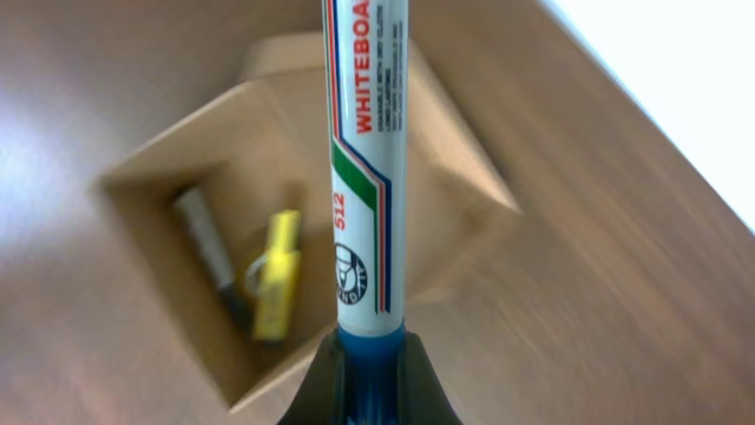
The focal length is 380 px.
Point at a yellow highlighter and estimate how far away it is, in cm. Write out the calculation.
Location: (274, 289)
Edges: (260, 340), (283, 210)
Size in pixels = √((283 - 260)² + (340 - 210)²) = 132 px
True size ≈ 11.9 cm
Distance = focal length × true size / size in pixels = 380 × 11.9 / 132 = 34.3 cm
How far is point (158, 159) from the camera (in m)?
0.292
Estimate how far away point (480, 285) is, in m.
0.366
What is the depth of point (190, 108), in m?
0.375
